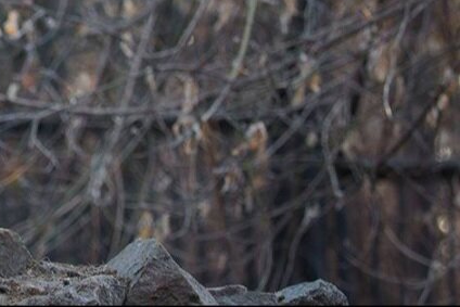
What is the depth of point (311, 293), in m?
13.34
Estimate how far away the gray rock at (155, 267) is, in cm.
1237.5
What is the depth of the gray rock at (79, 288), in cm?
1200.0
